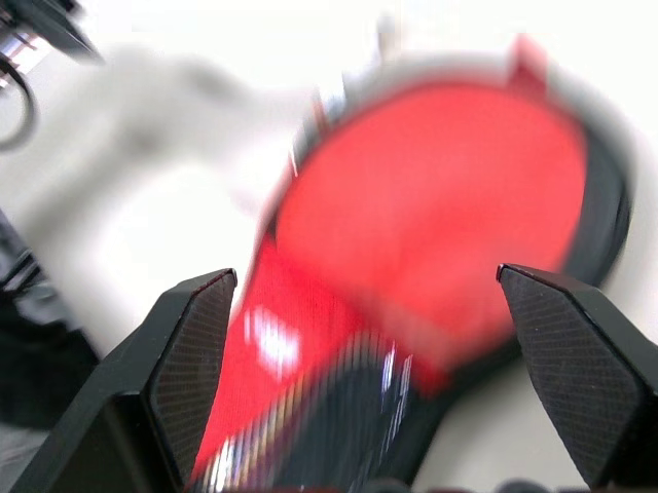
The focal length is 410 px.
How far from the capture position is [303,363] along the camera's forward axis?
0.186 metres

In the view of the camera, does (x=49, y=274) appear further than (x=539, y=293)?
Yes

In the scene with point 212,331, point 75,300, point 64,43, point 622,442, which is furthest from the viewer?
point 75,300

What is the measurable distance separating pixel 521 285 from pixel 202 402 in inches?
2.96

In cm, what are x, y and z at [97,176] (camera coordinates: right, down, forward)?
(-20.1, -6.3, 35.7)

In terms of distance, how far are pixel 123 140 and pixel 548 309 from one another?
1.255ft

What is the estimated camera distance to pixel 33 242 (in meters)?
0.347

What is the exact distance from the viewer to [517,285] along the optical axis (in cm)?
9.7

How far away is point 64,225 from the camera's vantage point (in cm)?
34.3

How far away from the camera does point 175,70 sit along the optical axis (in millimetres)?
398

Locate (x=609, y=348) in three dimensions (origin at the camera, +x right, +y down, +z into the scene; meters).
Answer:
(0.046, 0.016, 0.065)

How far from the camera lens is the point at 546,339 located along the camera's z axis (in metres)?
0.084

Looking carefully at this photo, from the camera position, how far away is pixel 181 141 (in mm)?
342

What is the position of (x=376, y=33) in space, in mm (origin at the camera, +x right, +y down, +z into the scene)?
(42, -170, 321)

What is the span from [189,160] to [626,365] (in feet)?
1.046

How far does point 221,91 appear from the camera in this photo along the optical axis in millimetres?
355

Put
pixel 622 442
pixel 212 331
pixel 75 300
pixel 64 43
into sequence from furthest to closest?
1. pixel 75 300
2. pixel 64 43
3. pixel 212 331
4. pixel 622 442

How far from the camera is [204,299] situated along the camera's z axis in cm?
7.9

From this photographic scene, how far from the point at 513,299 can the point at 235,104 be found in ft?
0.981

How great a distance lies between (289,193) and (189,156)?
11.8 centimetres

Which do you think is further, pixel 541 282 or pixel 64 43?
pixel 64 43

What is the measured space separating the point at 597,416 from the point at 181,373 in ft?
0.231

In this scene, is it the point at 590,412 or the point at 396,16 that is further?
the point at 396,16
